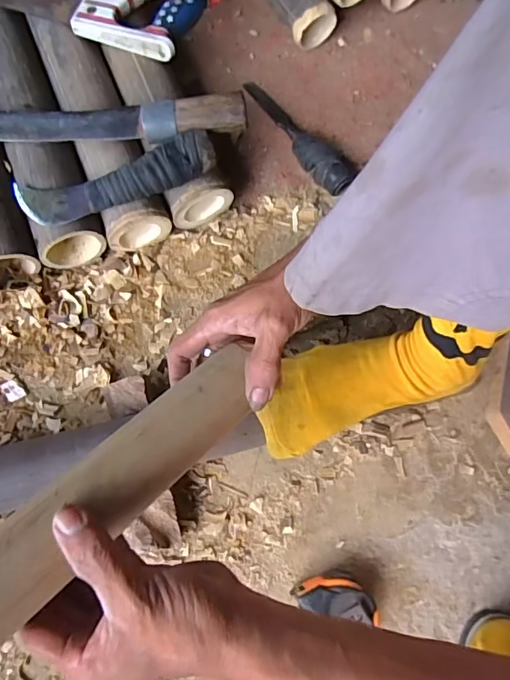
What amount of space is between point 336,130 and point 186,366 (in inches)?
16.97

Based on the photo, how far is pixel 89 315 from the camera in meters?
0.530

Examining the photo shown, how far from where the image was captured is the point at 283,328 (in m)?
0.326

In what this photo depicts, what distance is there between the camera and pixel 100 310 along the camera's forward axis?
535 mm

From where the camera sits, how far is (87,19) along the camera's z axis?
0.535m

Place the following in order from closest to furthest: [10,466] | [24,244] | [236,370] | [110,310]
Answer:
[236,370] < [10,466] < [24,244] < [110,310]

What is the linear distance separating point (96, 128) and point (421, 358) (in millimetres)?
394

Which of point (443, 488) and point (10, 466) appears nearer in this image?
point (10, 466)

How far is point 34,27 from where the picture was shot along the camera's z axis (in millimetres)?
552

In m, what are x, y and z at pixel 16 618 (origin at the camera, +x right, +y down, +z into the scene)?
(-0.113, 0.132, 0.228)

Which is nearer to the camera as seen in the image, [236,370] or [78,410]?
[236,370]

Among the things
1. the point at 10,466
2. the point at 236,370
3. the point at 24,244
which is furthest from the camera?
the point at 24,244

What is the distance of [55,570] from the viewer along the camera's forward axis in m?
0.242

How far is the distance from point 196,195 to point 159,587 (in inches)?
15.24

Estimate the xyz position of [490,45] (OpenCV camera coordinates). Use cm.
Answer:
(7.1, -9.0, 15.6)

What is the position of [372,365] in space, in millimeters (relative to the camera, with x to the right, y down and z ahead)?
(98, 21, 439)

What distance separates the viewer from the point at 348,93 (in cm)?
65.4

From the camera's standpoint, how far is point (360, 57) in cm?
67.3

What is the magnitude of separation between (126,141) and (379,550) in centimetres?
49.5

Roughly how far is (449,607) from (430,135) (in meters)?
0.486

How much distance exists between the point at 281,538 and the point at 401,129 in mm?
419

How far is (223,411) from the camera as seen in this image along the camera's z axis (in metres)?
0.323

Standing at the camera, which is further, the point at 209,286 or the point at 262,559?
the point at 209,286
